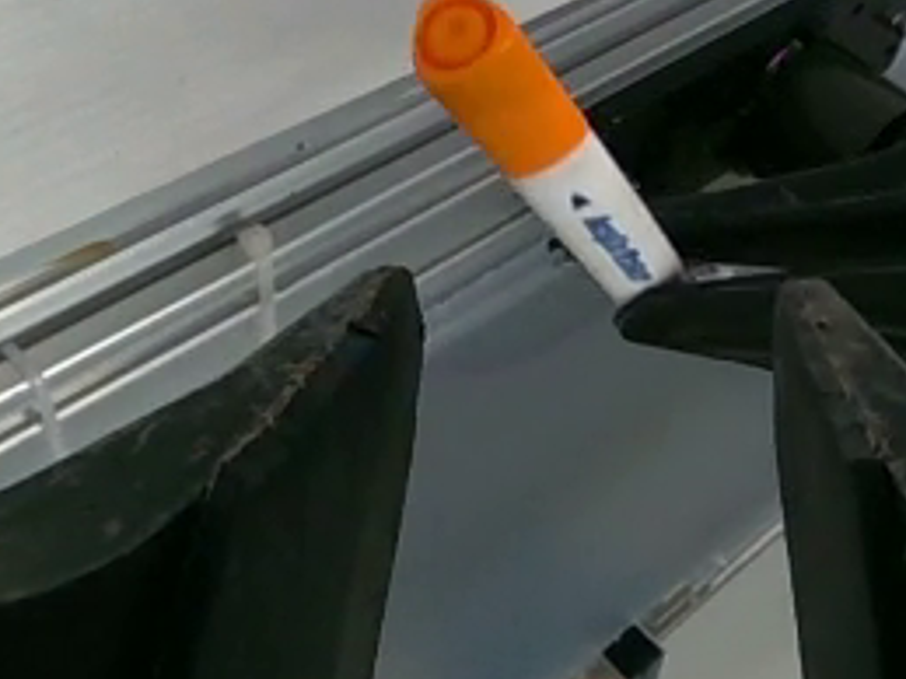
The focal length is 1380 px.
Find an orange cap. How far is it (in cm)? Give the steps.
Location: (477, 64)
Edge pixels: (456, 115), (531, 47)
Size in the image = √((531 - 456)² + (115 - 47)²) = 101 px
True size ≈ 1.2 cm
Distance = focal length · true size / size in the image = 1380 · 1.2 / 101 = 16.4 cm
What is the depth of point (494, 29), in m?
0.149
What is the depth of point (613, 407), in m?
0.647
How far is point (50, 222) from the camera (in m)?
0.318
